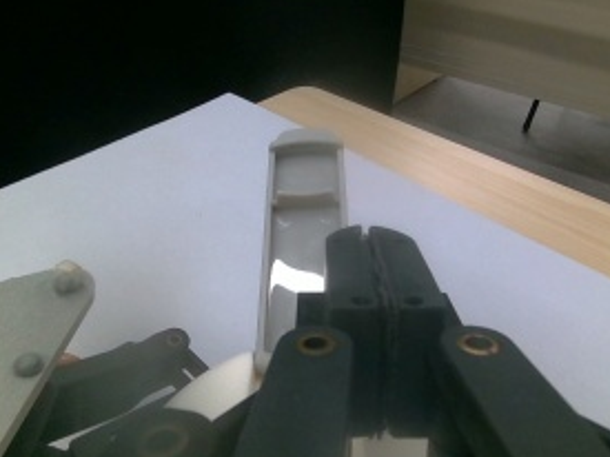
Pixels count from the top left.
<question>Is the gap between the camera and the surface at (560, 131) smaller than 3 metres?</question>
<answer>yes</answer>
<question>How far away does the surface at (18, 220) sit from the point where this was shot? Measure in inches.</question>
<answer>14.5 inches</answer>
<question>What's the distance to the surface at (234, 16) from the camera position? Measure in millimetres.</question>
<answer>864 millimetres</answer>
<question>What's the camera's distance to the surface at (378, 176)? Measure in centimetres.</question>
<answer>37.4 centimetres</answer>
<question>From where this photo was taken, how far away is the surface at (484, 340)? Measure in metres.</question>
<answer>0.071 metres</answer>
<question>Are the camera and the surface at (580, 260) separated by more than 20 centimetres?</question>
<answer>yes</answer>
